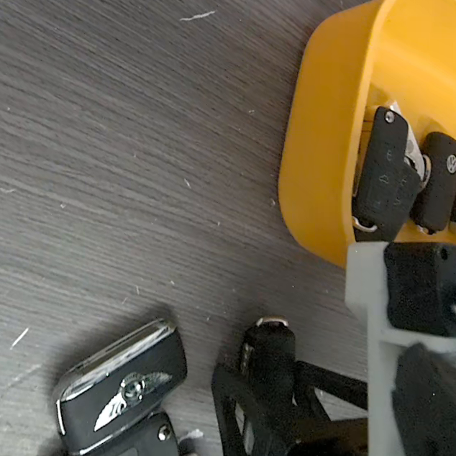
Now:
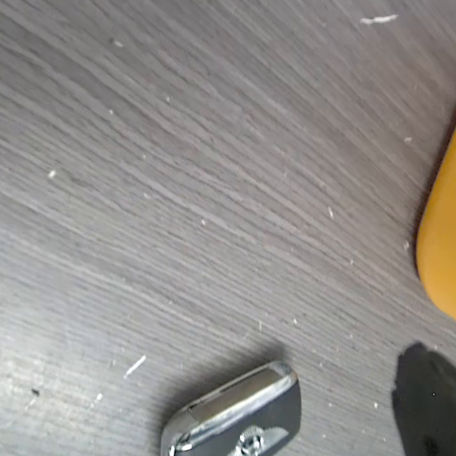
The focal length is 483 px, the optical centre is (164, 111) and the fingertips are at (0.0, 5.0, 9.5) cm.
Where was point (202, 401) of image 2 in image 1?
[88, 361]
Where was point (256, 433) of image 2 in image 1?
[136, 378]
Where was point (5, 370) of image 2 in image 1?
out of view
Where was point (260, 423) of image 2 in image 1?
[140, 370]
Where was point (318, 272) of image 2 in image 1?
[187, 236]
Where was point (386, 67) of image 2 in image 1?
[215, 54]
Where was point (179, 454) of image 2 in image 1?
[64, 405]
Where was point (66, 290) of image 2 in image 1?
out of view
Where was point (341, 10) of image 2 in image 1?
[159, 14]
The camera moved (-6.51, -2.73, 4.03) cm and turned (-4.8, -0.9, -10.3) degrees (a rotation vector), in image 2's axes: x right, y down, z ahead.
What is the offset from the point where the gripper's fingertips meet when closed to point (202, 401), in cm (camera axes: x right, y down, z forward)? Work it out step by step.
In image 1: (88, 361)
Lens distortion: small
Without the rotation = (88, 361) rotated by (4.8, 0.9, 10.3) degrees = (60, 295)
Shift in x = 60 - 202 = -142 px
Pixels from centre = 60 - 164 = -104 px
Depth = (focal length * move right - pixels from centre * move ahead) / shift = (483 * (-6.51) - (-104) * 4.03) / (-142) = (-3144.33 - (-419.12)) / (-142) = -2725.21 / (-142) = 19.2 cm
Right of the camera ≈ 1.5 cm
Down from the camera ≈ 10.8 cm
From the fingertips = (right, down, depth) - fingertips = (1.5, 10.8, 19.2) - (0.0, 5.0, 9.5) = (1.5, 5.8, 9.7) cm
If I closed now, would that point be between the fingertips? no
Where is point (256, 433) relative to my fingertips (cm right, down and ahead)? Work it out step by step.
In image 1: (136, 378)
Lens distortion: small
Without the rotation = (136, 378) rotated by (4.8, 0.9, 10.3) degrees = (103, 319)
Shift in x = 103 - 256 = -153 px
Pixels from centre = 103 - 164 = -61 px
Depth = (focal length * move right - pixels from centre * move ahead) / shift = (483 * (-6.51) - (-61) * 4.03) / (-153) = (-3144.33 - (-245.83)) / (-153) = -2898.5 / (-153) = 18.9 cm
Right of the camera ≈ 3.6 cm
Down from the camera ≈ 11.8 cm
From the fingertips = (right, down, depth) - fingertips = (3.6, 11.8, 18.9) - (0.0, 5.0, 9.5) = (3.6, 6.8, 9.4) cm
If I closed now, would that point be between the fingertips? no
